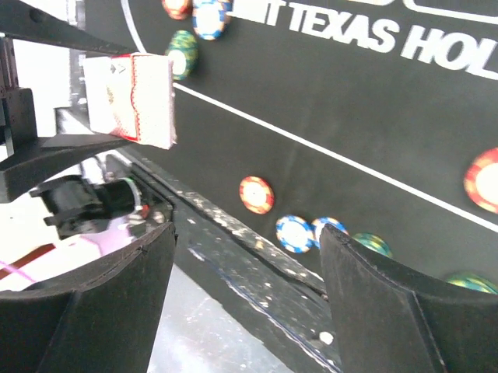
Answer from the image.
- the red chip at column 257, row 193 ahead of fingertips along the approach axis: 13.7 cm
- lateral move to align with the red chip at column 257, row 193: Right: 1.0 cm
